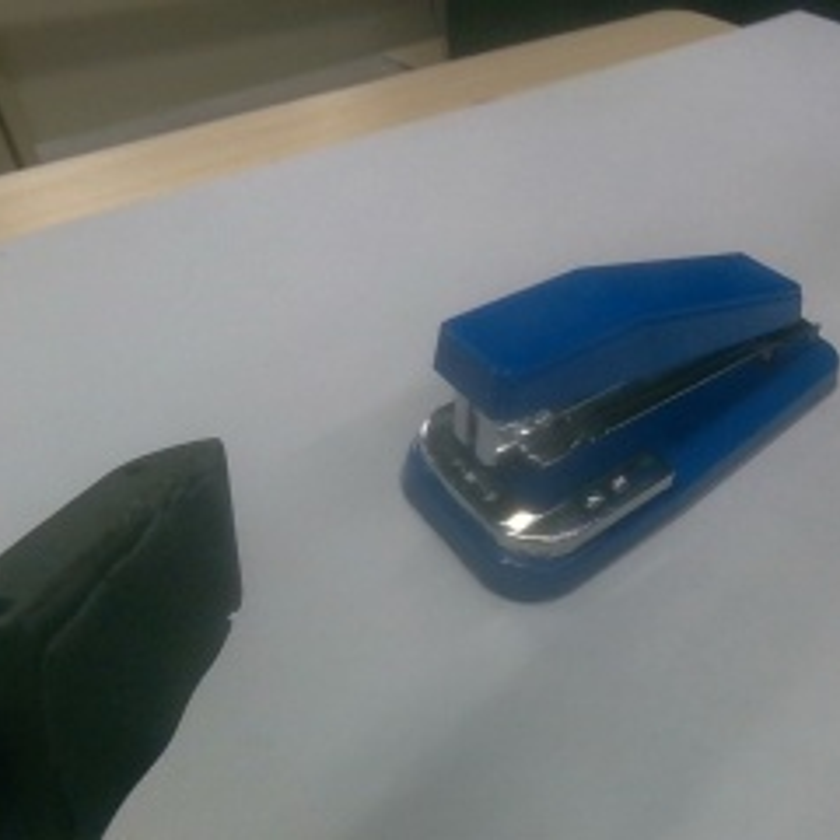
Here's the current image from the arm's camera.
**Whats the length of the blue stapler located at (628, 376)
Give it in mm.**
My estimate is 116 mm.

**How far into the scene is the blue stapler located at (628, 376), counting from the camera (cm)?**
17.5 cm, roughly.

